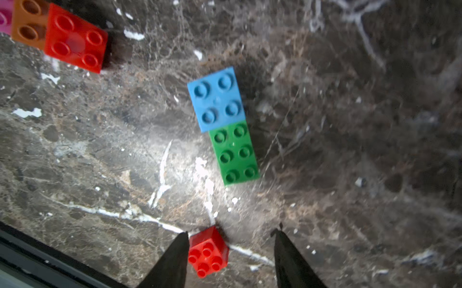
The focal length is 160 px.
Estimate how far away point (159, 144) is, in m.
0.157
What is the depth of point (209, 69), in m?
0.140
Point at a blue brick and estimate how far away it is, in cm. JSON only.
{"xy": [214, 91], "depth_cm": 10.6}
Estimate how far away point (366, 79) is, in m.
0.132
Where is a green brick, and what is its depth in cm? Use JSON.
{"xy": [231, 142], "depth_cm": 13.0}
